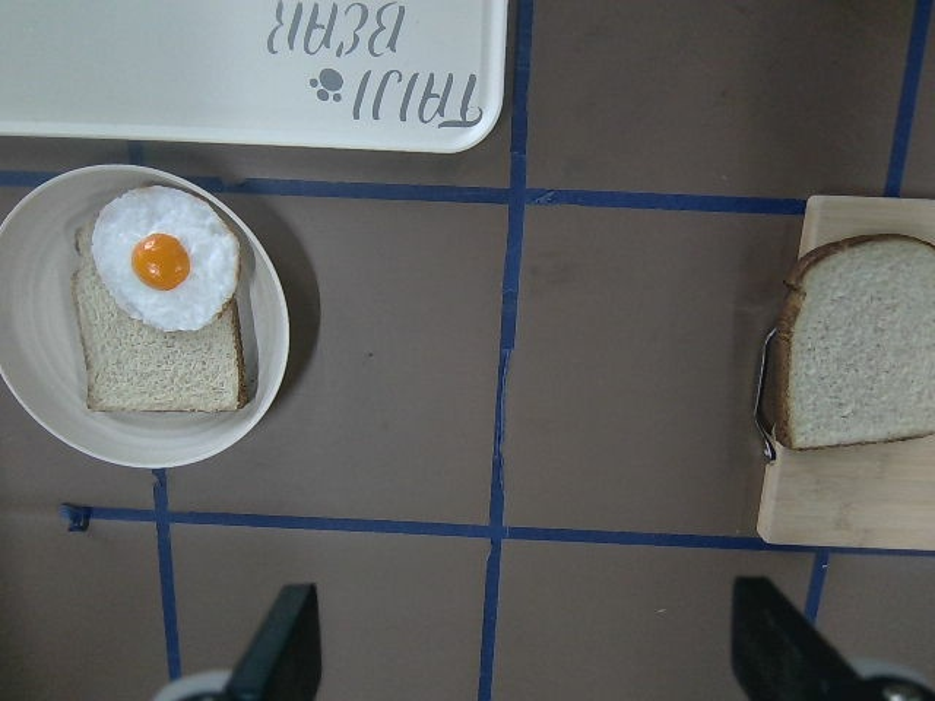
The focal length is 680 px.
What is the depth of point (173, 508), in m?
0.496
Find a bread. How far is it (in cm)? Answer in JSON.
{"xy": [855, 329], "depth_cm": 42.5}
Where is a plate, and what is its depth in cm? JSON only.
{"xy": [44, 373], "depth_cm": 45.7}
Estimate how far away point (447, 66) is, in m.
0.414
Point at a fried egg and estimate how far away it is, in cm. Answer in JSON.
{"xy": [167, 256], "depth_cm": 41.8}
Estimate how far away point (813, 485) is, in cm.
46.3
